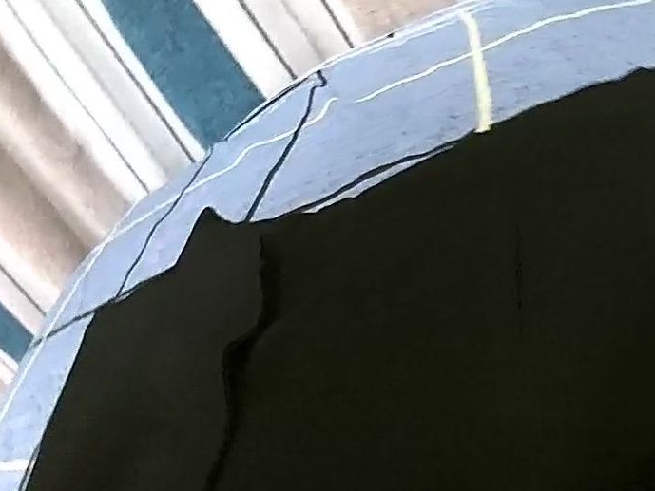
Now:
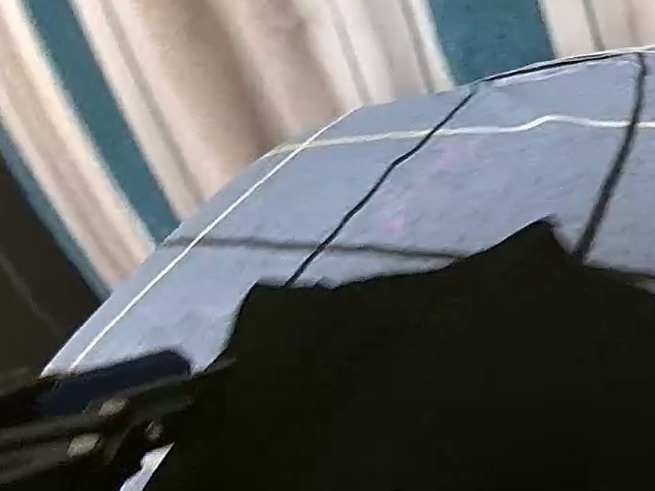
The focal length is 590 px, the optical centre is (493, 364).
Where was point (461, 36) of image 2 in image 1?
[194, 113]
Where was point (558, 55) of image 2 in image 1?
[267, 97]
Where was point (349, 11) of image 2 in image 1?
[110, 123]
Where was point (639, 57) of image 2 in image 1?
[318, 74]
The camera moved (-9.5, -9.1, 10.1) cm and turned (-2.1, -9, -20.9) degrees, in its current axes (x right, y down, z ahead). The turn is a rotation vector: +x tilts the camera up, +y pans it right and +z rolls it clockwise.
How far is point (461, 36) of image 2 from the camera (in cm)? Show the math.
Same point in image 1: (194, 113)
Lens distortion: too large to triangulate
Depth by eye ≈ 50.1 cm
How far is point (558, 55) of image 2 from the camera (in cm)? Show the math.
Same point in image 1: (267, 97)
Lens distortion: too large to triangulate
Depth by eye ≈ 47.5 cm
